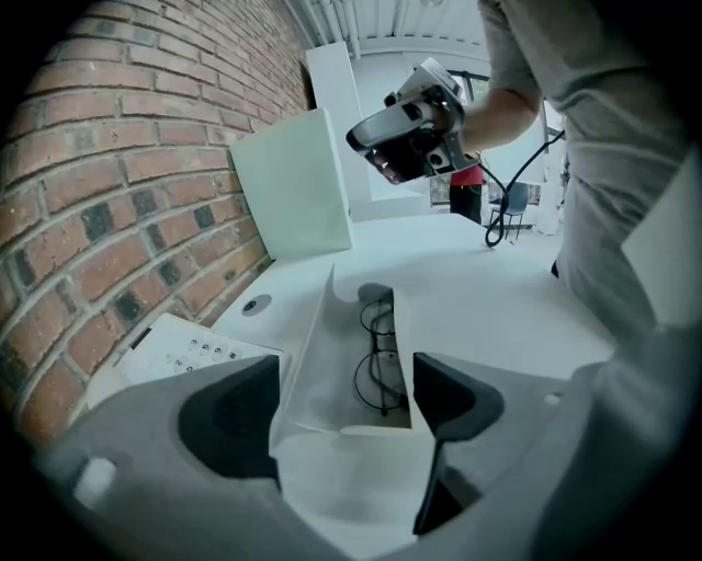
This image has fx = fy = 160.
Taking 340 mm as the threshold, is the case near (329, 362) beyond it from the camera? Nope.
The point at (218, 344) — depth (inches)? About 5.7 in.
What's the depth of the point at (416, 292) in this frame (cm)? Around 23.0 cm.
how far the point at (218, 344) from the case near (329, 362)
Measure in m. 0.123 m or so.
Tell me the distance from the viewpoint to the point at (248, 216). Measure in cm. Estimated at 36.6 cm.
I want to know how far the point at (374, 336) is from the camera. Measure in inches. Depth: 6.9 in.
